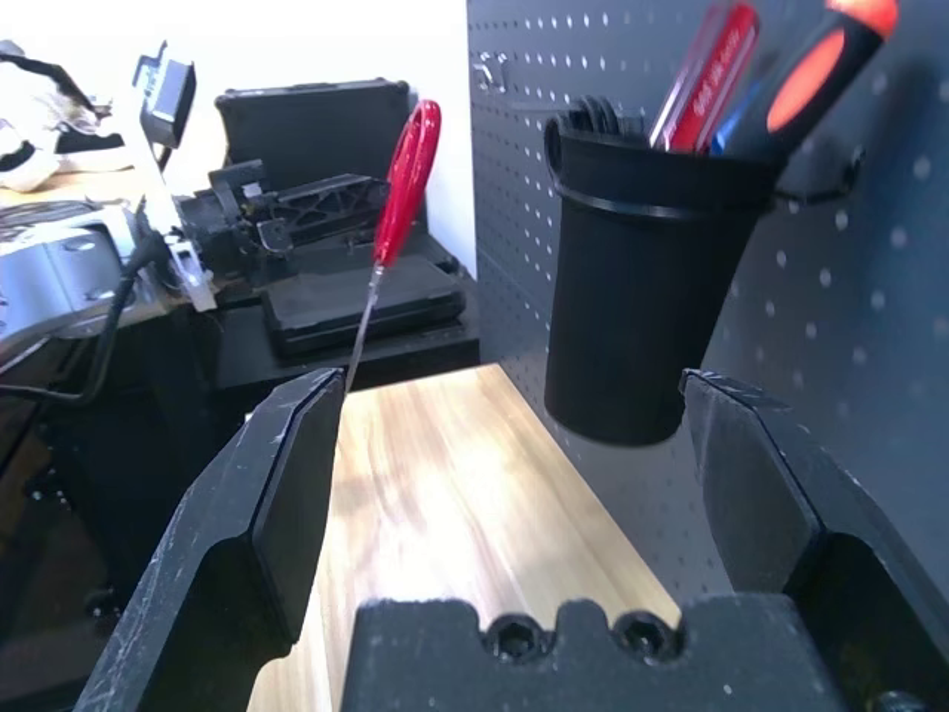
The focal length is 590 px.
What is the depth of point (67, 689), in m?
0.892
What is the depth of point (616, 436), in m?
0.242
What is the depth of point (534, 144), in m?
0.495
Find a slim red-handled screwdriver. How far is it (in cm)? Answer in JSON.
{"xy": [802, 89], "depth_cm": 18.6}
